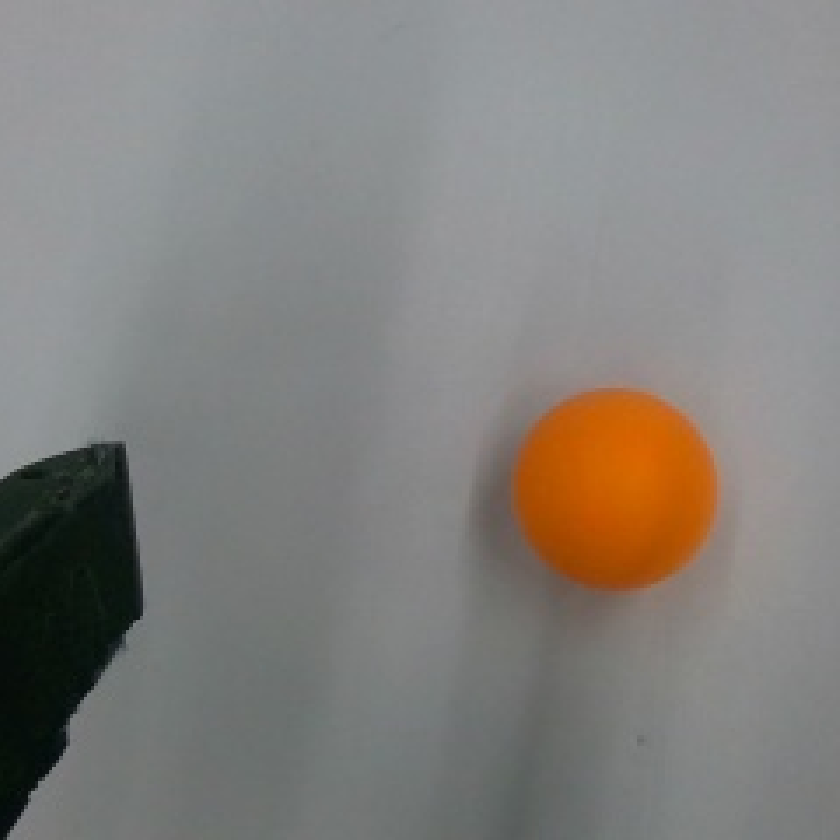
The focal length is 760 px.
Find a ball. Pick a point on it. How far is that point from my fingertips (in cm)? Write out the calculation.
Where the fingertips would meet: pixel (505, 470), depth ≈ 11.4 cm
Ball: pixel (617, 484), depth ≈ 13.9 cm
Forward = object depth - fingertip depth = 13.9 - 11.4 = 2.5 cm
Right of the fingertips ≈ 2.3 cm
Down from the fingertips ≈ 0.4 cm
Distance = √(forward² + right² + down²) = √(2.5² + 2.3² + 0.4²) = 3.4 cm
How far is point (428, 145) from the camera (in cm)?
19.9
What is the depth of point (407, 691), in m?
0.180
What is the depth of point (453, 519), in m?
0.183
